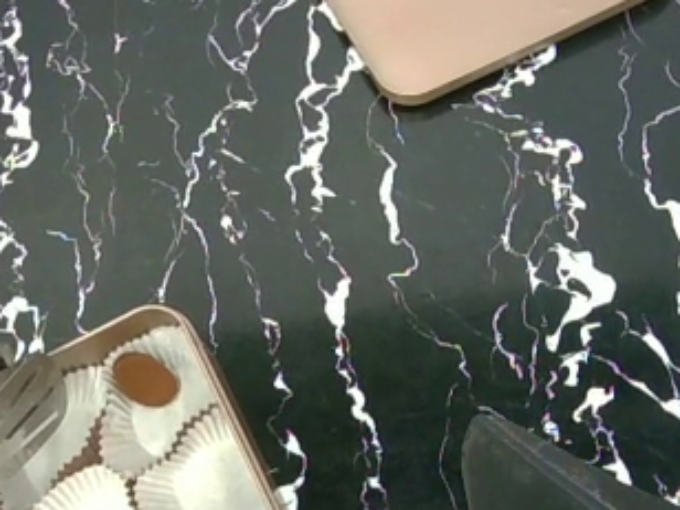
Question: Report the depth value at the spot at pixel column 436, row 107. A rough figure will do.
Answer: 52 centimetres

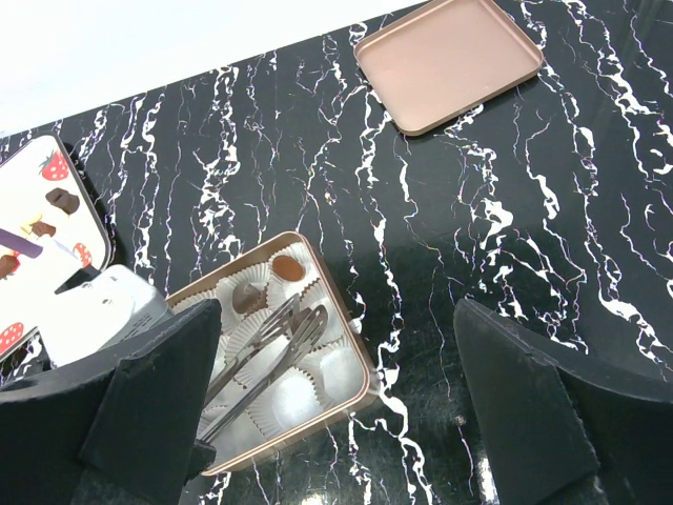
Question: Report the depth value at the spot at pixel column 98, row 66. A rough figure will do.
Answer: 66 centimetres

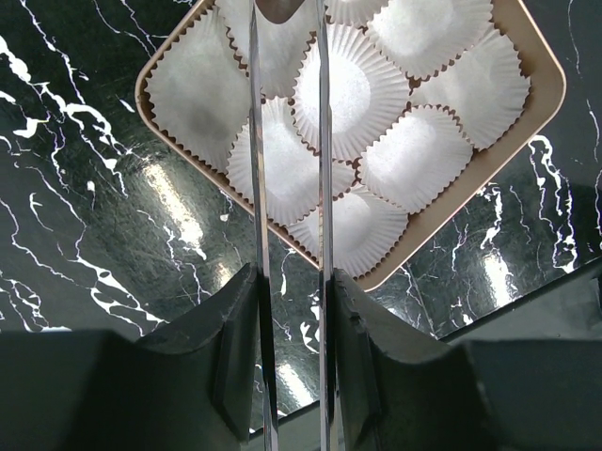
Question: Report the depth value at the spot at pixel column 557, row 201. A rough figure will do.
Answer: 31 centimetres

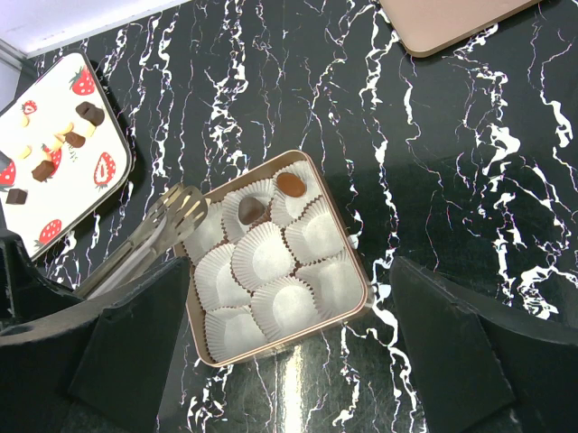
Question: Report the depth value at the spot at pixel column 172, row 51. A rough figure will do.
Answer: 58 centimetres

